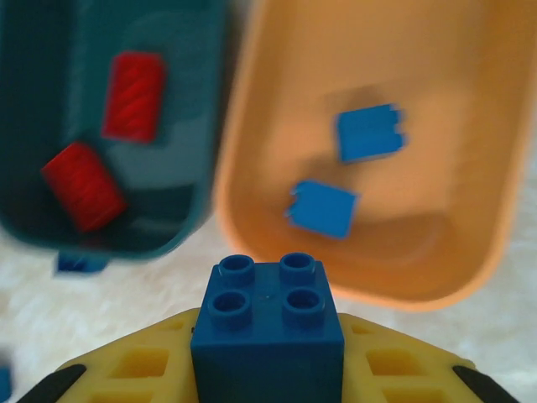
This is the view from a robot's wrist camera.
[request] In the wrist camera image, does the blue lego at pixel (267, 344) need to be moved right or left to be at the orange container at pixel (454, 62)?
[reply] right
[request] Is the blue brick at pixel (367, 136) too wide for the robot's fingers, which open to 20 mm? Reply YES or NO.
[reply] YES
[request] Would a person carrying the blue brick at pixel (367, 136) over to the blue lego at pixel (267, 344) have to move it toward the right or the left side of the photo?
[reply] left
[request] Which is it in the photo: is the blue brick at pixel (367, 136) up or down from the orange container at pixel (454, 62)?
[reply] down
